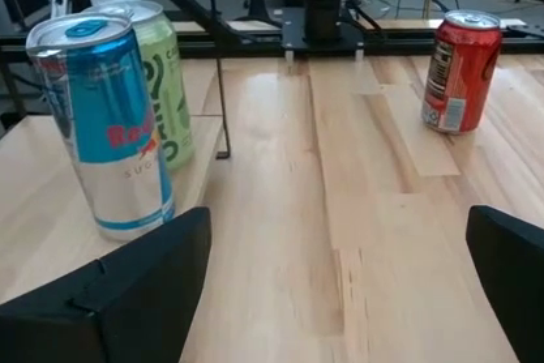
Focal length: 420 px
If this photo were flipped top-to-bottom, which side of the green can seen at (144,11) would the red can seen at (468,34) be on: left or right?
1. right 2. left
1.

Which side of the red can seen at (468,34) do I nudge, left or right, so it ends up closer to the middle of the image?
1. right 2. left
1.

If the blue can seen at (82,52) were pushed directly away from the centre of the photo, which way would it move in the image, left or right?
1. left 2. right
1.

If only the left half of the picture were kept, would the blue can seen at (82,52) be cropped out?
1. yes 2. no
2.

